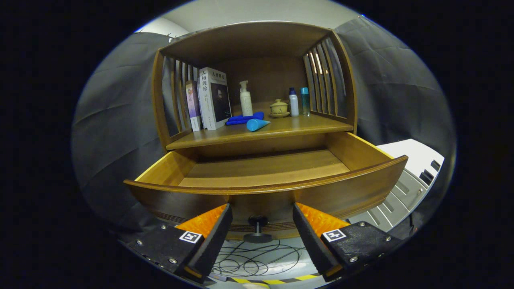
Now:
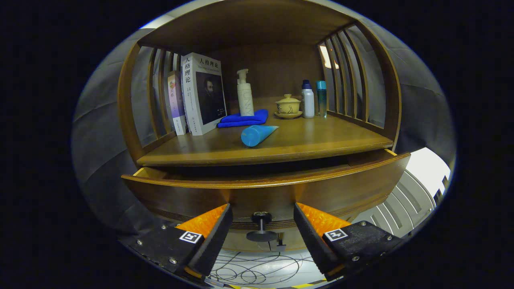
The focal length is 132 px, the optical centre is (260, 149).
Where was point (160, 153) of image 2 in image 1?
[186, 140]
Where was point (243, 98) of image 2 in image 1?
[245, 103]
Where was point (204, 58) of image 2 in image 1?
[215, 72]
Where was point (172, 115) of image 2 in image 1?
[190, 115]
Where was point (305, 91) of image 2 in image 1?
[291, 96]
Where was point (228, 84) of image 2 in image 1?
[232, 92]
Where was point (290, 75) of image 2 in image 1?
[280, 84]
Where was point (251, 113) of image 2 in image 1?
[251, 114]
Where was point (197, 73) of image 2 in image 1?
[211, 83]
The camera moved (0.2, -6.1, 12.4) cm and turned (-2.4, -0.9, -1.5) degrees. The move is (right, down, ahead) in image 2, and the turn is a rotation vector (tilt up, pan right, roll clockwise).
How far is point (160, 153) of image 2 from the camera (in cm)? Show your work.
Same point in image 1: (186, 140)
Lens distortion: too large to triangulate
Estimated depth ≈ 21.7 cm
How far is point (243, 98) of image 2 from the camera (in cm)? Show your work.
Same point in image 1: (245, 103)
Lens distortion: too large to triangulate
Estimated depth ≈ 36.6 cm
